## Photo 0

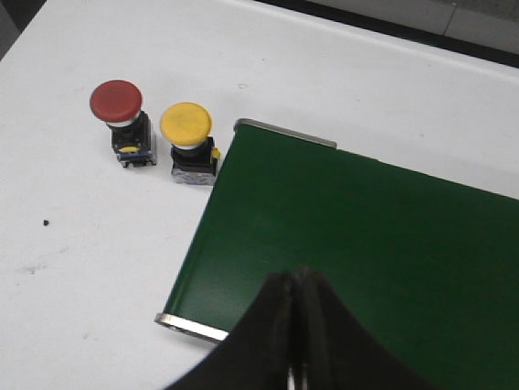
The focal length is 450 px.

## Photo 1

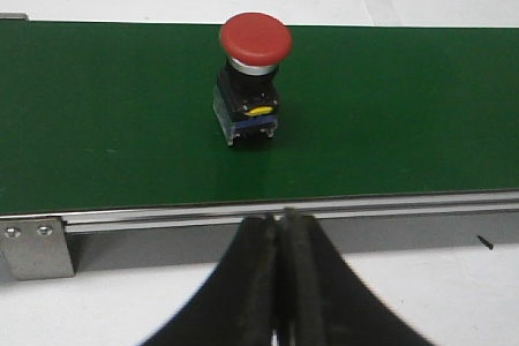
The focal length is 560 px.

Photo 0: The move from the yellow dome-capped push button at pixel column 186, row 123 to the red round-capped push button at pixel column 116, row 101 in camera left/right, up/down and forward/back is 5 cm left, 2 cm up and 0 cm forward.
